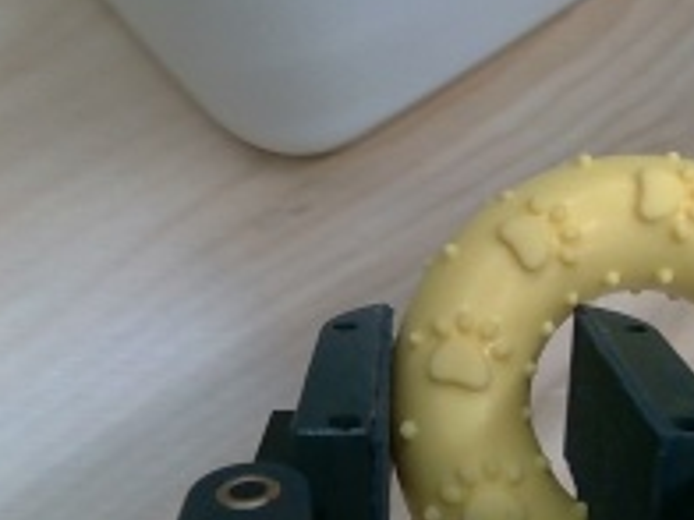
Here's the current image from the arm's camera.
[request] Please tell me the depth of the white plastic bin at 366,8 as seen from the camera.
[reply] 0.188 m
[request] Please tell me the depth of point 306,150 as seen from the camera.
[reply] 0.239 m
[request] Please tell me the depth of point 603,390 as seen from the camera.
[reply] 0.086 m
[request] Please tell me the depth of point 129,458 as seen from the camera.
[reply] 0.208 m
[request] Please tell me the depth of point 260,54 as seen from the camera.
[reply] 0.195 m
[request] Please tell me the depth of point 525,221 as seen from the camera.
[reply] 0.093 m
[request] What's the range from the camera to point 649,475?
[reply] 0.072 m
